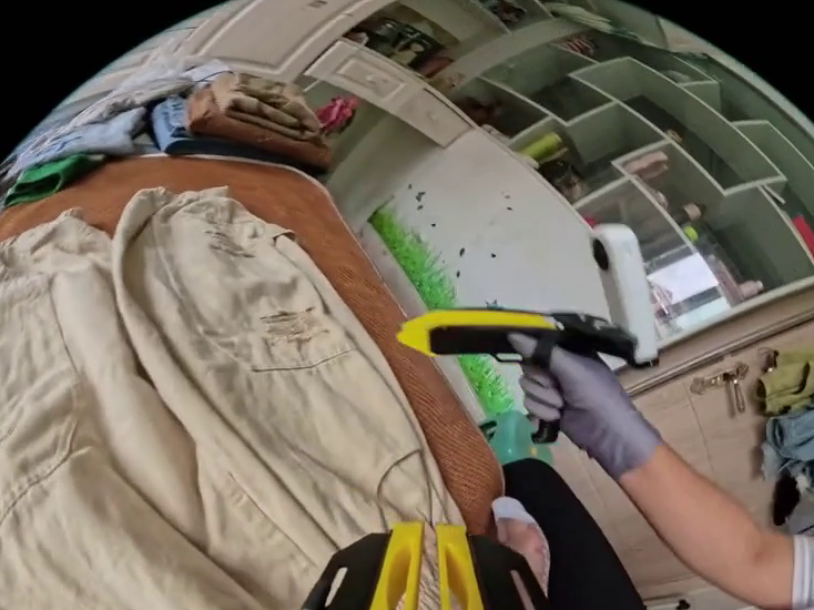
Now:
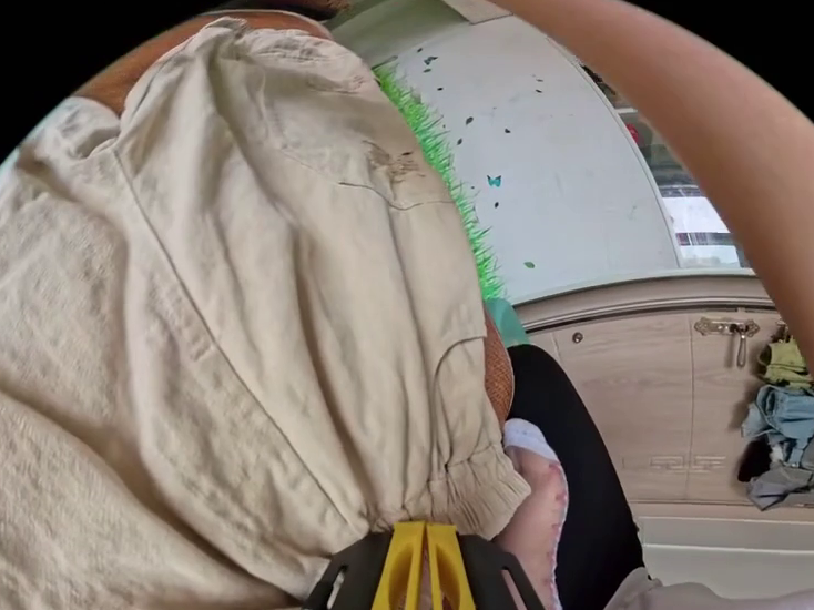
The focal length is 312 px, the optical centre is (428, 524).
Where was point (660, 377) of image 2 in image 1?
[674, 449]
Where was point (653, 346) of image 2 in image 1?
[661, 422]
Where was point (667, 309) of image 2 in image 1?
[664, 384]
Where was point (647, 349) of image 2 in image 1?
[656, 427]
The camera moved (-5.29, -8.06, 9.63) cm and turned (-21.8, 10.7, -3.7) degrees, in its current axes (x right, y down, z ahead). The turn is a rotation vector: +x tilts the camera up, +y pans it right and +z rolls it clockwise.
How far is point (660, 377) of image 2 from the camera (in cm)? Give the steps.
In image 1: (674, 449)
Lens distortion: too large to triangulate
Depth by eye ~ 101.4 cm
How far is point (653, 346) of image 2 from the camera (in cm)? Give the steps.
In image 1: (661, 422)
Lens distortion: too large to triangulate
Depth by eye ~ 94.8 cm
